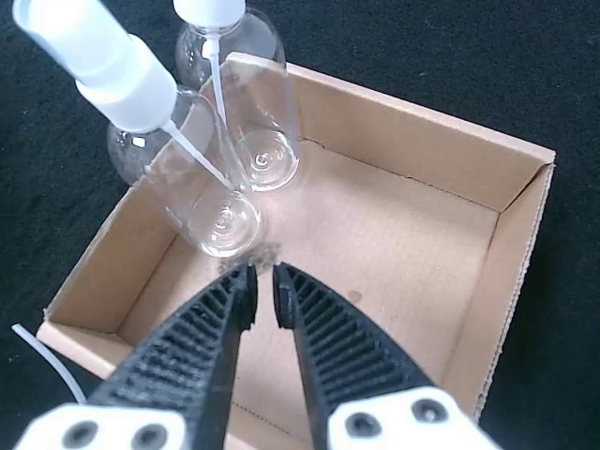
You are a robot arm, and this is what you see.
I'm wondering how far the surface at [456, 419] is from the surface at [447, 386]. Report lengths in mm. It's about 111 millimeters.
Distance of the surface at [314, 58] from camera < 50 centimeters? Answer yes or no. yes
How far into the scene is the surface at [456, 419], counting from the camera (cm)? That's 7.5 centimeters.
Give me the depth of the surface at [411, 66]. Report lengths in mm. 249 millimeters from the camera.
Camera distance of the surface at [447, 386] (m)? Roughly 0.175 meters from the viewpoint.
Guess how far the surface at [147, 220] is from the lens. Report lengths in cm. Approximately 19.9 centimeters.
